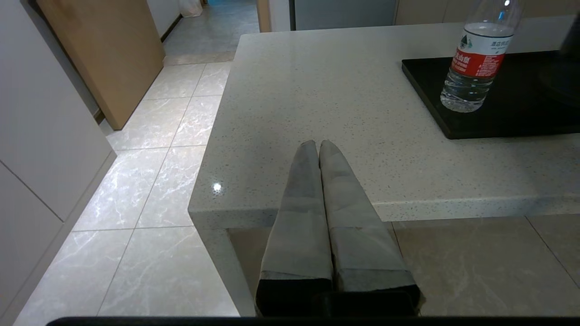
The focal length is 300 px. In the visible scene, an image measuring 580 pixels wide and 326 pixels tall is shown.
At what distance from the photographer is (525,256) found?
1.178 m

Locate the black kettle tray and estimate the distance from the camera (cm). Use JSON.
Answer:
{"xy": [511, 122], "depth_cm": 45.4}

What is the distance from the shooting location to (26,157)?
1212 millimetres

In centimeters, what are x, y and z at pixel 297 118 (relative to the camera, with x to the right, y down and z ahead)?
(1.1, -8.0, 50.3)

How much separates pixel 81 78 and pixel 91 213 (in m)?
0.884

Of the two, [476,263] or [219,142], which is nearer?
[219,142]

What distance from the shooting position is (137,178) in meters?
1.658

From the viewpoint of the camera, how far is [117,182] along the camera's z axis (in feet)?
5.376

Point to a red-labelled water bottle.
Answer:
(476, 63)

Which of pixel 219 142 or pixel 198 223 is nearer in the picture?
pixel 198 223

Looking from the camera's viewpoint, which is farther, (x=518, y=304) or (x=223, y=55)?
(x=223, y=55)

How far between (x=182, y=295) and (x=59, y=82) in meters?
1.160

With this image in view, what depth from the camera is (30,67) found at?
1.243 m

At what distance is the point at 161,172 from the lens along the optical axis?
1.691 meters

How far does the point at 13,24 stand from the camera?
118.4 cm

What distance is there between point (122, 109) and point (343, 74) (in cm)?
195.8

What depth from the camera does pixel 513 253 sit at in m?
1.190

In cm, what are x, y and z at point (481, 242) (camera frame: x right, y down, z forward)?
(81.2, 32.3, 123.7)

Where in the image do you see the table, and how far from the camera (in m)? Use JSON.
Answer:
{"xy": [344, 127], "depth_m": 0.479}

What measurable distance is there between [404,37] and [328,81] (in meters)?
0.305
